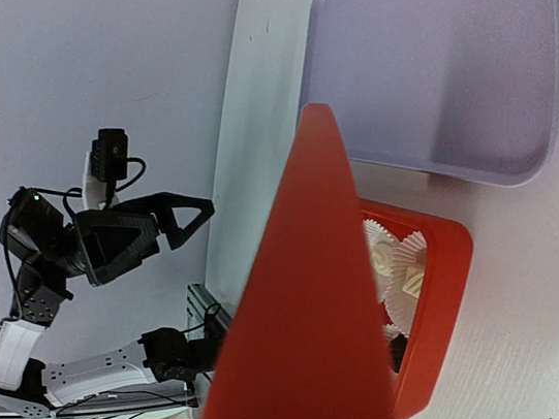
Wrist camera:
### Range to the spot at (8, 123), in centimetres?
approximately 49.9 centimetres

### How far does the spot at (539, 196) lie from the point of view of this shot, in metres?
approximately 0.197 metres

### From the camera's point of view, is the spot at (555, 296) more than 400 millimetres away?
no

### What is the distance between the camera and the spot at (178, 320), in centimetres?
approximately 75.2 centimetres

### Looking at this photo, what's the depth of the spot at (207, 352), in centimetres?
approximately 57.0 centimetres

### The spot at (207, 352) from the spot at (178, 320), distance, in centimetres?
approximately 20.9 centimetres

